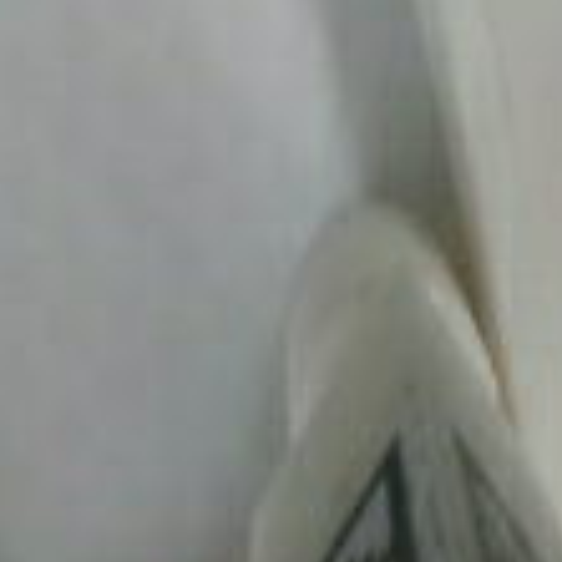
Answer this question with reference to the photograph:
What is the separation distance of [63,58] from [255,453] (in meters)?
0.05

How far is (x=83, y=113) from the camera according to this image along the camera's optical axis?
0.14 m

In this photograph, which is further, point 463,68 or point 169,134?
point 169,134

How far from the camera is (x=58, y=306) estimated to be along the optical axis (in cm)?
14.2

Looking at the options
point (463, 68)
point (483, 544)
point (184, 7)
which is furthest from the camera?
point (184, 7)

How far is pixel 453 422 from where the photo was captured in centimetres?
8.6

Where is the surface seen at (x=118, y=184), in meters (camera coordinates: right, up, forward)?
(-0.027, 0.009, 0.139)

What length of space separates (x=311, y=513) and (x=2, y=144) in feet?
0.23

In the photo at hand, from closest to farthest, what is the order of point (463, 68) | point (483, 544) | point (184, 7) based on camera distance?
point (483, 544) < point (463, 68) < point (184, 7)

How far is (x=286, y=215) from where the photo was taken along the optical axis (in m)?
0.14

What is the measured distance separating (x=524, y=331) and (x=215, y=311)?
2.14 inches

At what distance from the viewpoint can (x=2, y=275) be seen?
0.14 meters

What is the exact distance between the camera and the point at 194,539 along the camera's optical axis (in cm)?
14.9

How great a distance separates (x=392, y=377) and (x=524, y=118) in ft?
0.11

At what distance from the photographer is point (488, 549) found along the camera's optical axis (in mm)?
73

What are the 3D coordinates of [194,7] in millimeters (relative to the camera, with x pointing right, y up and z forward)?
(-14, 25, 135)

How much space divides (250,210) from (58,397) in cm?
3.8

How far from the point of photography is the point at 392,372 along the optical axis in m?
0.10

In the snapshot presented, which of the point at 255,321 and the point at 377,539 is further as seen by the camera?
the point at 255,321

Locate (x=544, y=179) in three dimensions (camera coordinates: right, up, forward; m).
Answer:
(0.038, 0.008, 0.113)

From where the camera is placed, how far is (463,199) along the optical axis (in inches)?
4.93

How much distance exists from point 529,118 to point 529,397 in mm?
24

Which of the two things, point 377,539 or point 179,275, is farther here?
point 179,275
